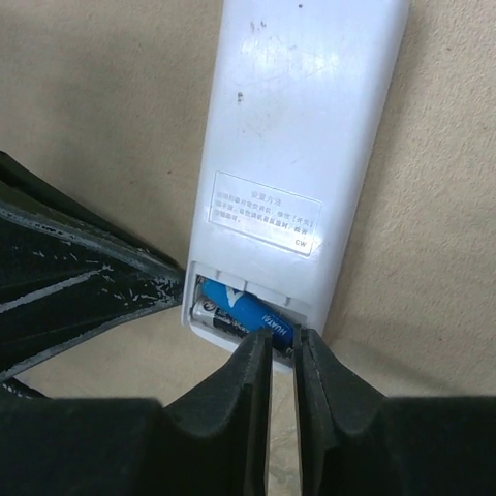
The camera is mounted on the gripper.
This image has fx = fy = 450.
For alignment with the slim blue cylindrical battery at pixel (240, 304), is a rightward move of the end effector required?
no
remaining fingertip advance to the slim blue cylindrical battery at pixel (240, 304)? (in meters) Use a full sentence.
Along the gripper's pointing direction, the slim blue cylindrical battery at pixel (240, 304) lies ahead of the fingertips by 0.011 meters.
